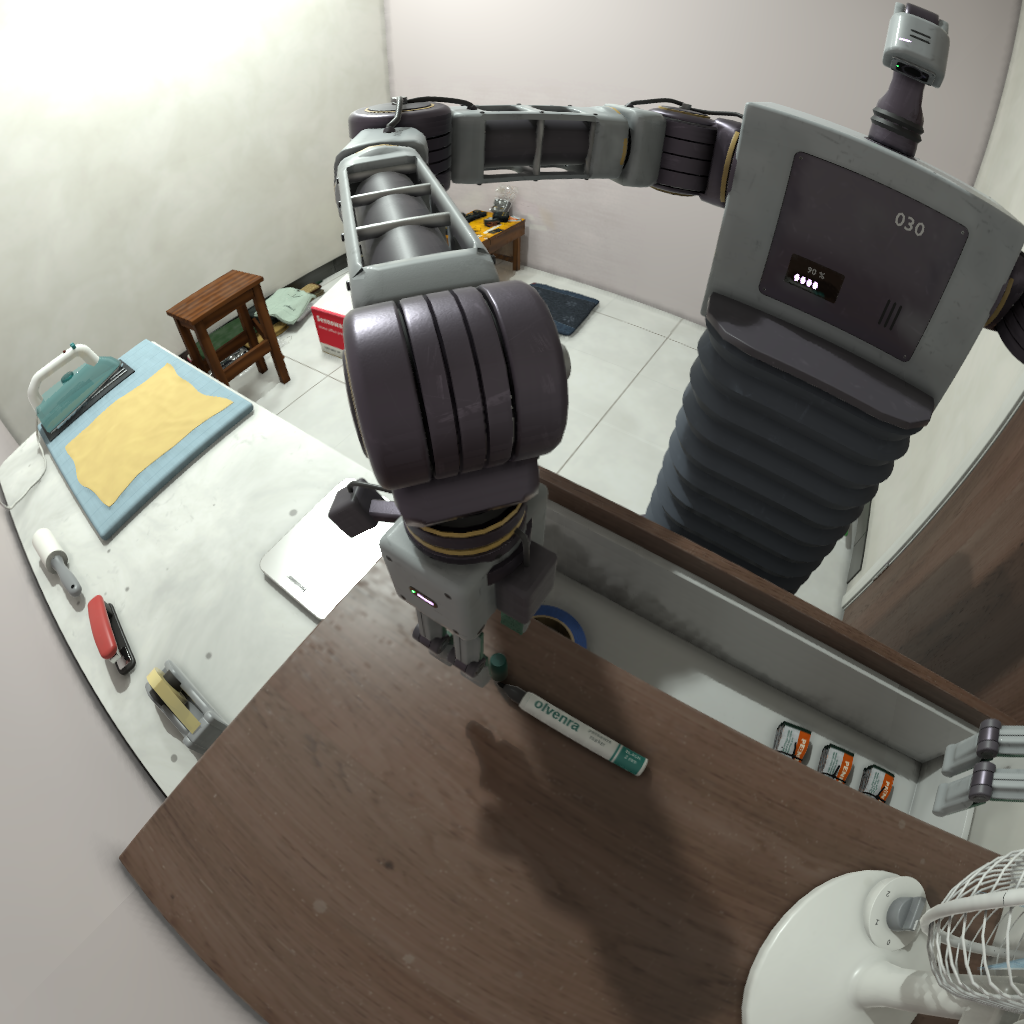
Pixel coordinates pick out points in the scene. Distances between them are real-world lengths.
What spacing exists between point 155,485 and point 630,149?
3.167 feet

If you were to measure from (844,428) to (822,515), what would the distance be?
0.142 metres

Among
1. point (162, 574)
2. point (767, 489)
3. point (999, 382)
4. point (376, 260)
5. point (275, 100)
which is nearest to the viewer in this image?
point (376, 260)

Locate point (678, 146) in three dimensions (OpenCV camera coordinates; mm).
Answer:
(197, -432, 473)

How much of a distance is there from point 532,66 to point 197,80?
167.4 centimetres

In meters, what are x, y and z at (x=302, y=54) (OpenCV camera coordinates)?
(-1.124, -2.455, 1.786)

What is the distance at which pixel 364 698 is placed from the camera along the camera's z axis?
41.6cm

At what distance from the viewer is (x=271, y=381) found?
7.271ft

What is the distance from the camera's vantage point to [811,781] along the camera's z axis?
14.15 inches

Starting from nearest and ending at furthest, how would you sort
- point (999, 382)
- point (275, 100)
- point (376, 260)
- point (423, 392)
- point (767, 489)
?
point (423, 392) → point (376, 260) → point (767, 489) → point (999, 382) → point (275, 100)

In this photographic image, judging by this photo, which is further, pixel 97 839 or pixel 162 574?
pixel 162 574

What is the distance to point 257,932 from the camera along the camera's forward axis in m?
0.278

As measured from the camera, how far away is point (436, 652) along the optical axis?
33.2 cm

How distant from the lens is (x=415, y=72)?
2.219 m

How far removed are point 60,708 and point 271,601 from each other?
36.4 cm

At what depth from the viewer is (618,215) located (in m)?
2.349

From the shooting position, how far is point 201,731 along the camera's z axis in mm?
522

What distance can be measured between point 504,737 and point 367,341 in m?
0.347

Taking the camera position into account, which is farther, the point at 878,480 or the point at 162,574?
the point at 162,574

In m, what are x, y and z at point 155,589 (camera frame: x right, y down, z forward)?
(-0.597, 0.130, 0.703)

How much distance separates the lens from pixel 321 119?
216.4cm

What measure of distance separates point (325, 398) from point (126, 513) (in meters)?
1.441
